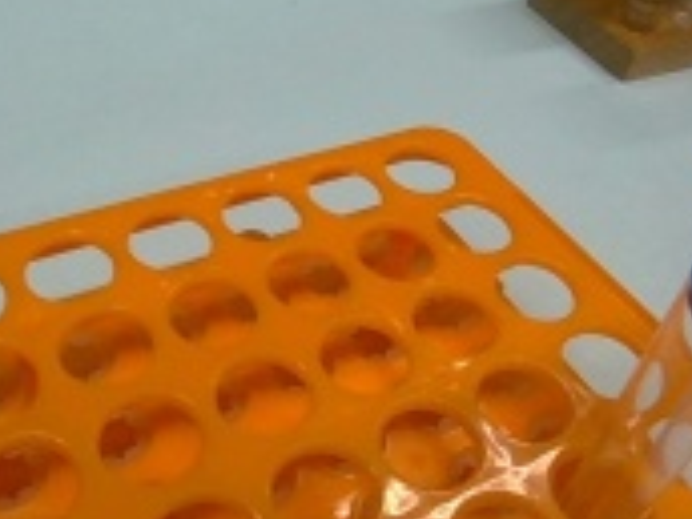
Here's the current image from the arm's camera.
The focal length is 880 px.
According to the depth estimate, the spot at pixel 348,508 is 0.156 m from the camera.
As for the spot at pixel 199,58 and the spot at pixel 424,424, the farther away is the spot at pixel 199,58.
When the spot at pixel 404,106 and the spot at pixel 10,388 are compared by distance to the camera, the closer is the spot at pixel 10,388.
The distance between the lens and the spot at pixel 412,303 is 0.188 m.
